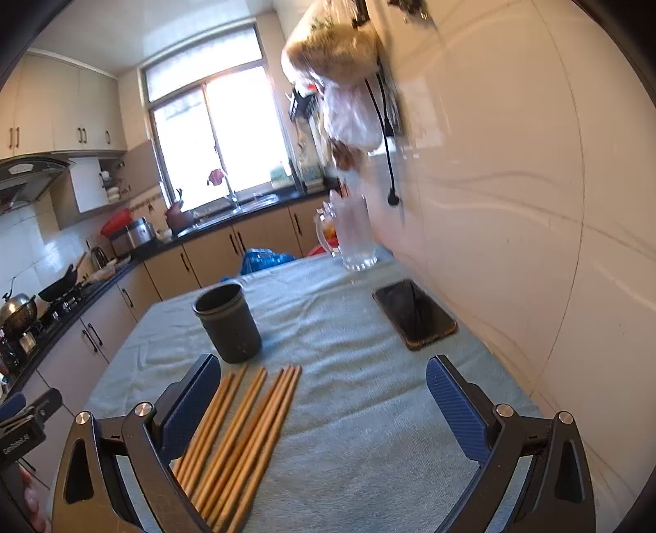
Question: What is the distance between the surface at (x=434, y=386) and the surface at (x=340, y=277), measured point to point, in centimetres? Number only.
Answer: 44.0

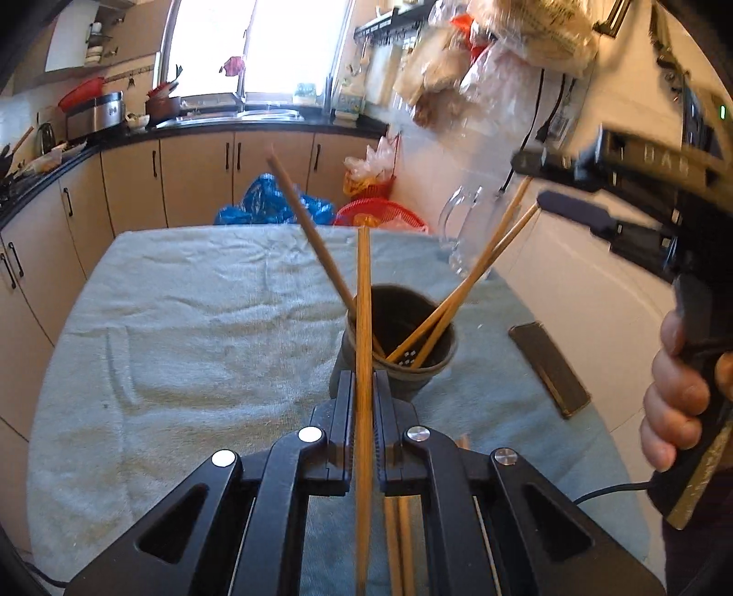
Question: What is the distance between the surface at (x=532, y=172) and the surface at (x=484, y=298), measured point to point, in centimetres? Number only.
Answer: 32.8

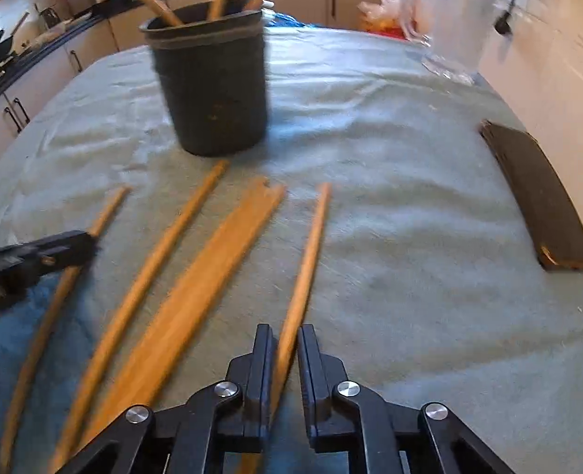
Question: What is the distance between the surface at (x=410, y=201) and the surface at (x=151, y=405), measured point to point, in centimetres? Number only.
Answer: 18.5

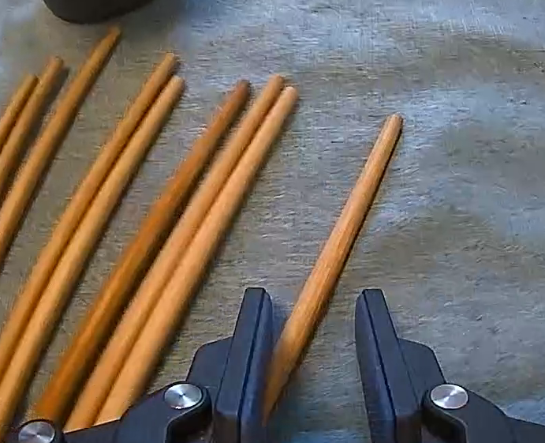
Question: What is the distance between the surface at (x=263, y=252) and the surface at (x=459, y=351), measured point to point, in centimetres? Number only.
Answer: 6.1

